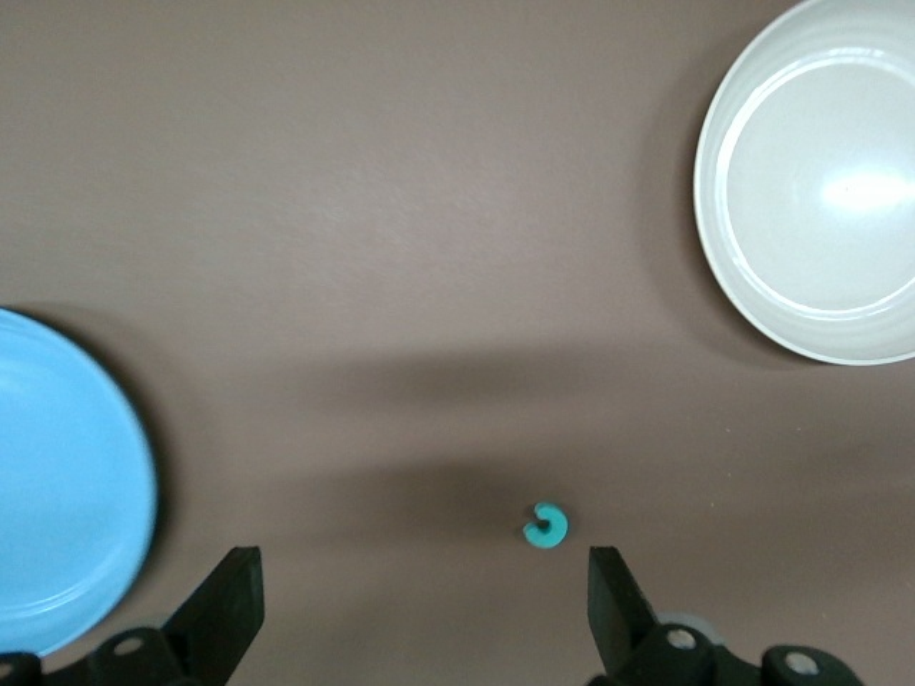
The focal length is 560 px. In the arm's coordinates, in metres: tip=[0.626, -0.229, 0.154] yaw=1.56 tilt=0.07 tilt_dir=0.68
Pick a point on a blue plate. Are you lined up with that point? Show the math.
Blue plate: pixel (77, 472)
Where the gripper would land: (432, 419)
Error right in the image ≈ -0.197 m
Error up in the image ≈ -0.021 m
Image right, in the arm's axes = (cos(yaw), sin(yaw)) = (cos(1.56), sin(1.56)) = (0.011, 1.000)
Image up, in the arm's axes = (-sin(yaw), cos(yaw)) = (-1.000, 0.011)
Move = error right × image right + error up × image up = -0.197 × (0.011, 1.000) + (-0.021) × (-1.000, 0.011) = (0.019, -0.197) m
Target = tip + move = (0.626, -0.229) + (0.019, -0.197) = (0.645, -0.426) m
Length of the move = √(0.019² + (-0.197)²) = 0.198 m
Lined up (within 0.02 m)? 0.198 ≥ 0.02, so no
